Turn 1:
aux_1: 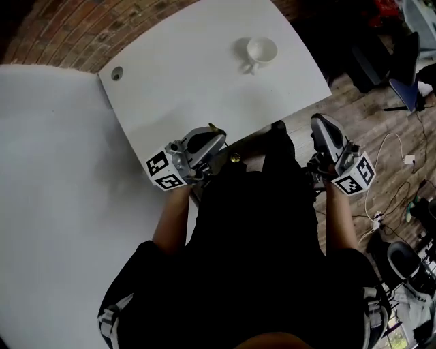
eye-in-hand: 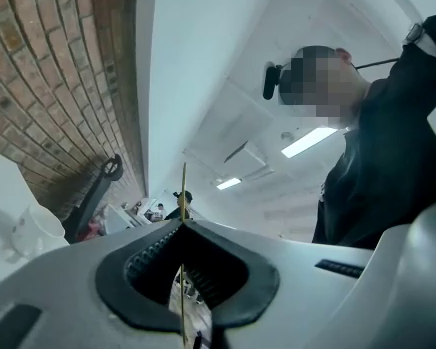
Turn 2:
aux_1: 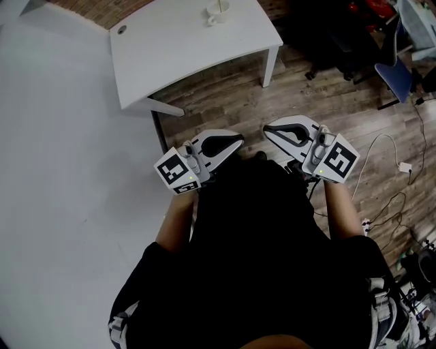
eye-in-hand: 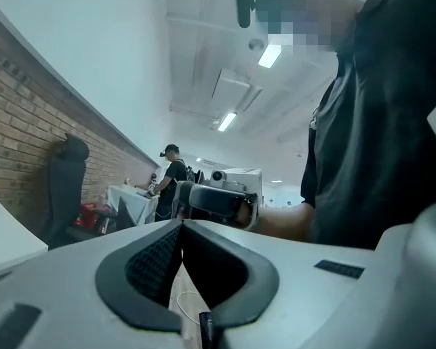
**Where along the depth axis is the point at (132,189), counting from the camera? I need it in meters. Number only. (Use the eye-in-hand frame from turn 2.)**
2.033

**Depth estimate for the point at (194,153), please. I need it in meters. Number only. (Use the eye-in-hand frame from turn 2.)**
4.764

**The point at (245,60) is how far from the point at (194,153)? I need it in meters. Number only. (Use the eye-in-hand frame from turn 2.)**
3.222

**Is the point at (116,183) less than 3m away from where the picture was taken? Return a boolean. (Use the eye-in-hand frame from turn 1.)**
true

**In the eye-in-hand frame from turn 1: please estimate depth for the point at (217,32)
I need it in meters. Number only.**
0.712

